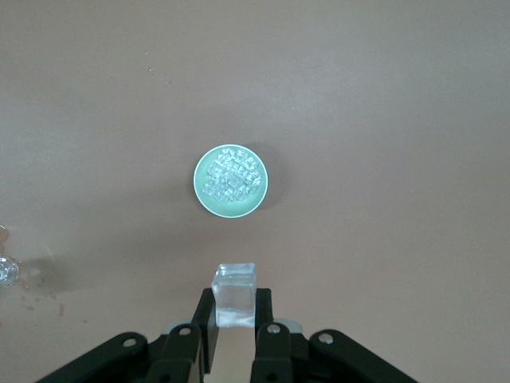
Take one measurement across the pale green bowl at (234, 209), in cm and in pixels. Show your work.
True size ≈ 13.3 cm
Edges: (194, 181), (267, 181)
Size in the image = 267 - 194 = 73 px
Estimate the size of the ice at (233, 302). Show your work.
True size ≈ 3.2 cm
Edges: (233, 263), (233, 325)
Size in the image = 325 - 263 = 62 px
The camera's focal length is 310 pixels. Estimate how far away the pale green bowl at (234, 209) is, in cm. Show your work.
Distance = focal length · true size / size in the image = 310 · 13.3 / 73 = 56.5 cm
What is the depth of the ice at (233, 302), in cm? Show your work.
Distance = focal length · true size / size in the image = 310 · 3.2 / 62 = 16.0 cm
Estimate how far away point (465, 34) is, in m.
0.560
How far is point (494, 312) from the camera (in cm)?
66.8
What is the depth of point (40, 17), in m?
0.549
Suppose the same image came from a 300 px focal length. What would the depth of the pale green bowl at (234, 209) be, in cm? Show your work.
Distance = focal length · true size / size in the image = 300 · 13.3 / 73 = 54.7 cm
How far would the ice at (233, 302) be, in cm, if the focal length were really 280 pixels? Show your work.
Distance = focal length · true size / size in the image = 280 · 3.2 / 62 = 14.5 cm
